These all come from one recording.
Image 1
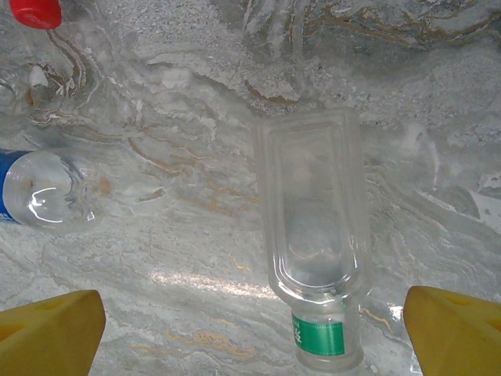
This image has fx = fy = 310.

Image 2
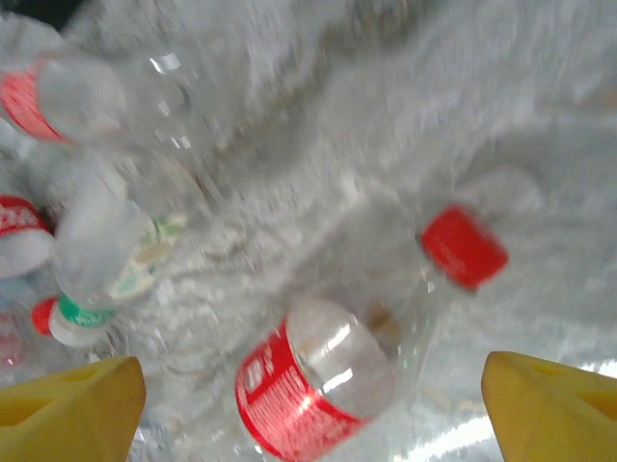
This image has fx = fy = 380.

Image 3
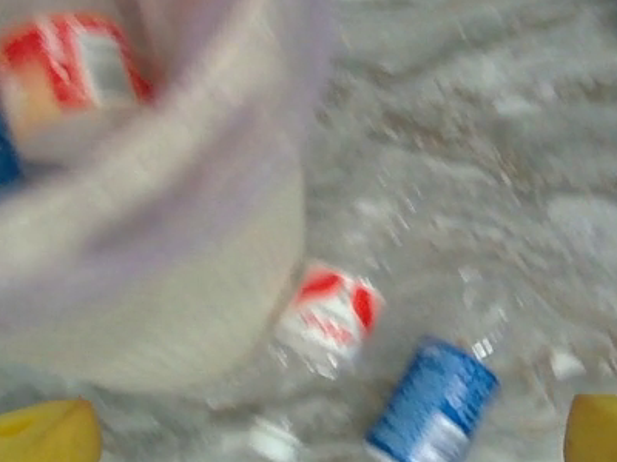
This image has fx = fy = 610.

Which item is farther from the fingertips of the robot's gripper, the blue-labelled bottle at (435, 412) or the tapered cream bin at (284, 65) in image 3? blue-labelled bottle
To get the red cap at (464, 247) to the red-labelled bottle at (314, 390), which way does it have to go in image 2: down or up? down
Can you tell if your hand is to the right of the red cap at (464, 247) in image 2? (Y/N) N
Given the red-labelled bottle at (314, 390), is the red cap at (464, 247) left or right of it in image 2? right
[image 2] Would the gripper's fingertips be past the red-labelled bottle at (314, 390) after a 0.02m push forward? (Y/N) N
